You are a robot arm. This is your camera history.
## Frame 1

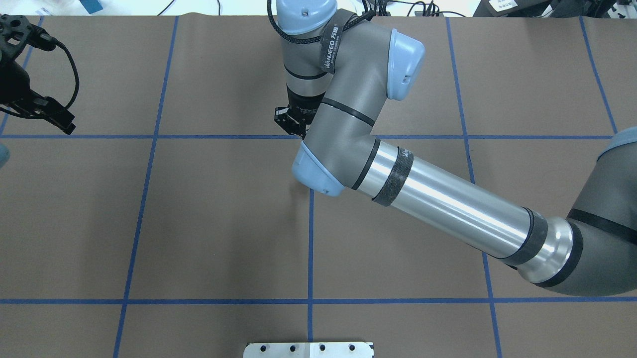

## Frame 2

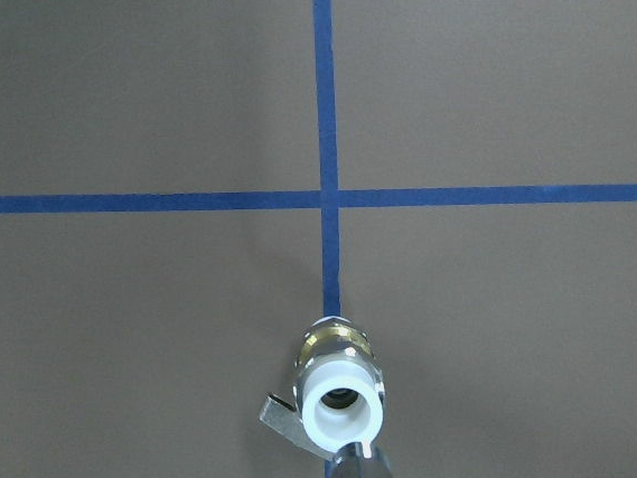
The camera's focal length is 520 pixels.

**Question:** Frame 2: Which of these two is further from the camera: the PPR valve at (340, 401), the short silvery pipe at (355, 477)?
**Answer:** PPR valve

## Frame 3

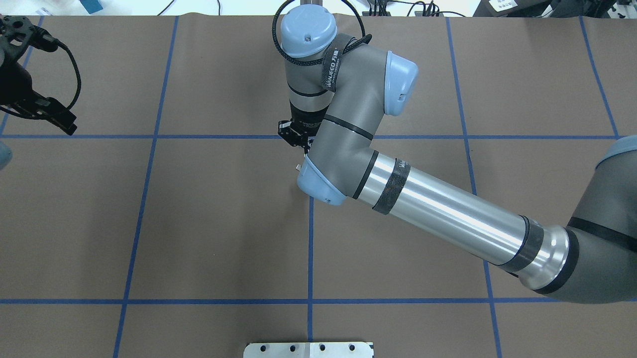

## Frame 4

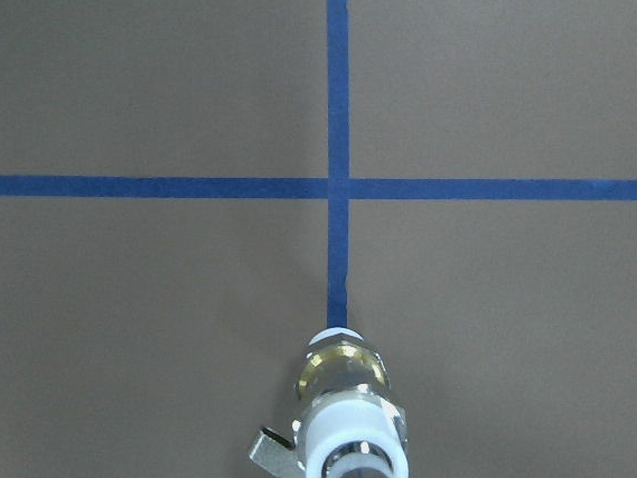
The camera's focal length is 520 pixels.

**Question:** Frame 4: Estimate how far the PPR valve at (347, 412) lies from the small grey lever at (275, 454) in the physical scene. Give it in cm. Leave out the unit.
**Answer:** 5.5

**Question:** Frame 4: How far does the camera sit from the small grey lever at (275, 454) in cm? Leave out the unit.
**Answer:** 20.7

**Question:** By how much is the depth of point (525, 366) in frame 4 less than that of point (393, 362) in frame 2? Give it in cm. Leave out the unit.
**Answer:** 4.8

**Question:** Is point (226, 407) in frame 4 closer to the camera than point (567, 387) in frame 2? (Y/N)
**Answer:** Y

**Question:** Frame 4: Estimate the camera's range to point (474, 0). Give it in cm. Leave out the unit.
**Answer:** 23.6

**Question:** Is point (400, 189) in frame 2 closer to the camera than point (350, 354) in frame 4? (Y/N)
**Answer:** N

